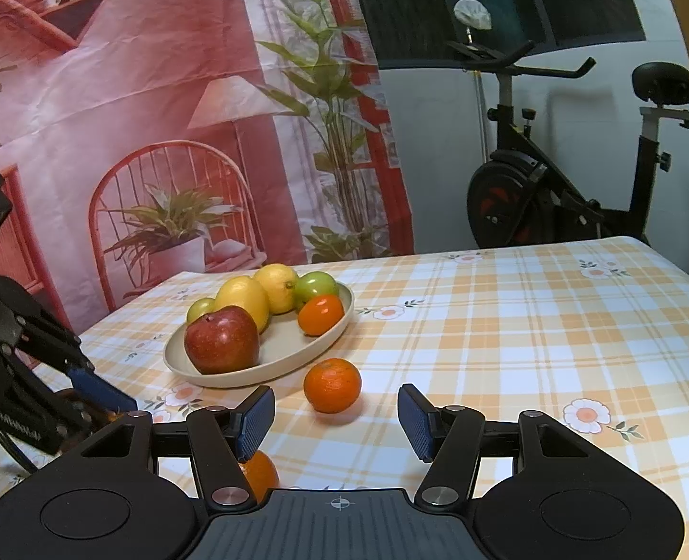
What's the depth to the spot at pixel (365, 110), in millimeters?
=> 987 millimeters
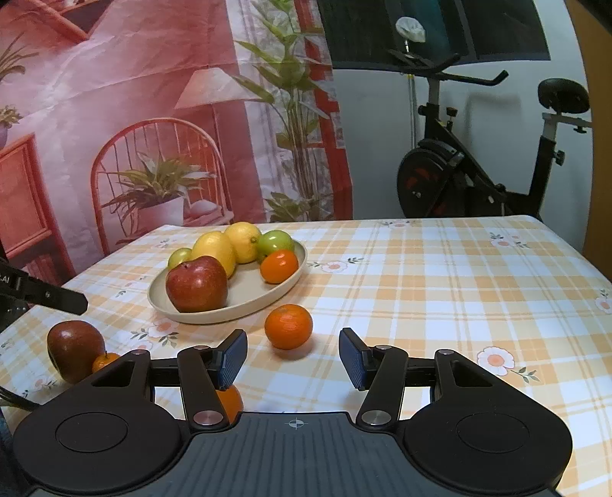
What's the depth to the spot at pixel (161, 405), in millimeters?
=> 182 millimeters
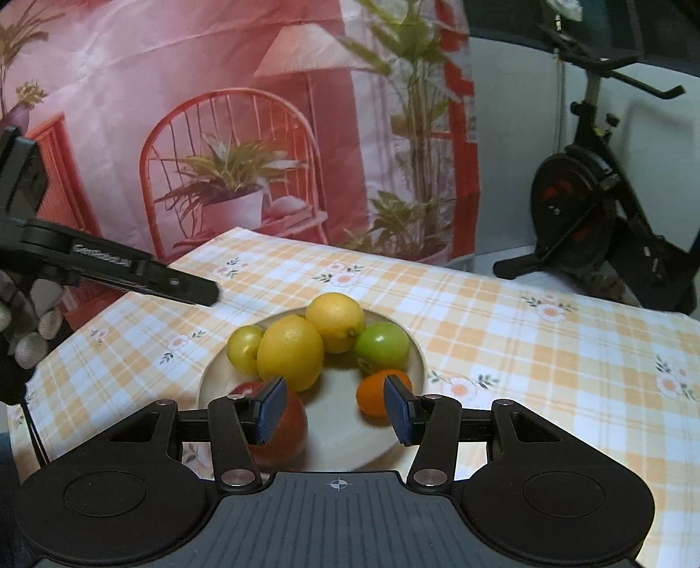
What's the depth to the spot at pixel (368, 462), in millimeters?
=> 191 millimeters
